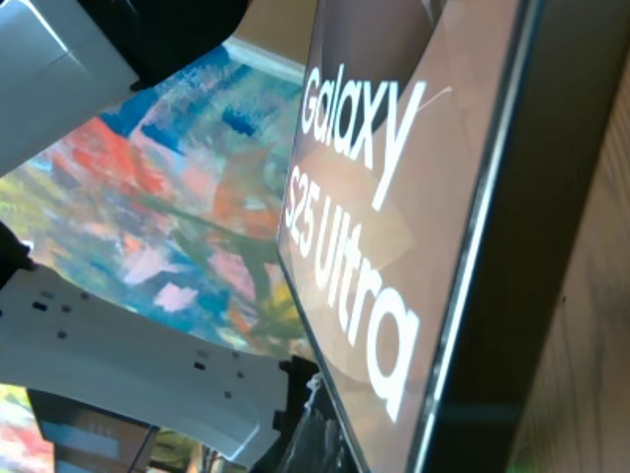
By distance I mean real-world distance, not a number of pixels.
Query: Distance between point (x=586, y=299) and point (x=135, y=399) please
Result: 12 inches
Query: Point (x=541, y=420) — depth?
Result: 14 inches
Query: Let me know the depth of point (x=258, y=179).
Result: 40 inches
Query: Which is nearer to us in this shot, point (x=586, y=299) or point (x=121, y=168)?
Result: point (x=586, y=299)
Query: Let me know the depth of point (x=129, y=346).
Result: 13 inches
